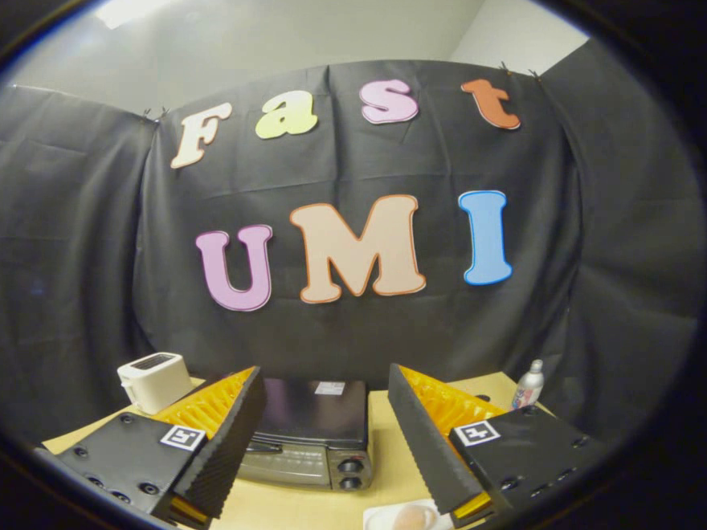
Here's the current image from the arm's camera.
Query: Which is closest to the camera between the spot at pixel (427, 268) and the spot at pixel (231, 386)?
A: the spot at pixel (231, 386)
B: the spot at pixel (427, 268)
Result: A: the spot at pixel (231, 386)
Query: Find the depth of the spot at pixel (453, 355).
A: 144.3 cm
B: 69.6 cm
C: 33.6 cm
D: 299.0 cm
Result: B: 69.6 cm
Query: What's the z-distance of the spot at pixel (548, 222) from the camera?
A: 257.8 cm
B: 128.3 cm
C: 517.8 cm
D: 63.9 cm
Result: D: 63.9 cm
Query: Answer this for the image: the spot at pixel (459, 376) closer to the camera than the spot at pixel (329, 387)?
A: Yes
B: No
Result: B: No
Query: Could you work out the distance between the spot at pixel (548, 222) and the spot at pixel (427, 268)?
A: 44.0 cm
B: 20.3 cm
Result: A: 44.0 cm
